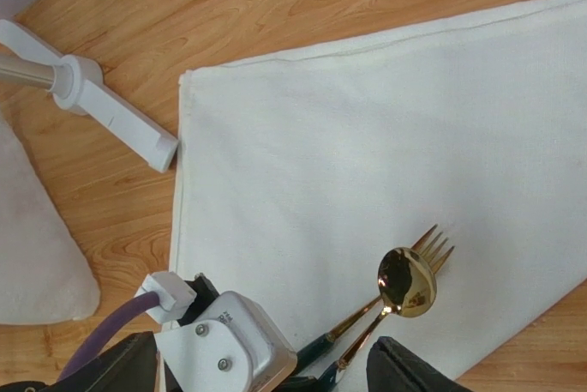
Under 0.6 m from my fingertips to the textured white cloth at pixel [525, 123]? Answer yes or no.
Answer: Yes
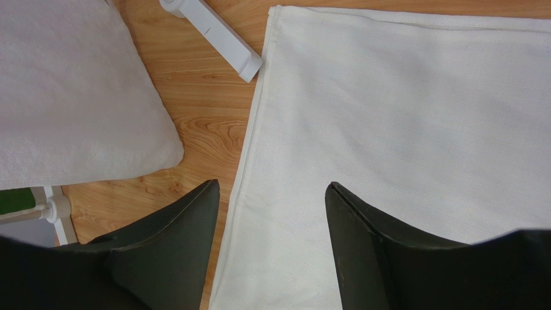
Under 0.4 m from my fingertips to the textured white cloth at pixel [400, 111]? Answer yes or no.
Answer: Yes
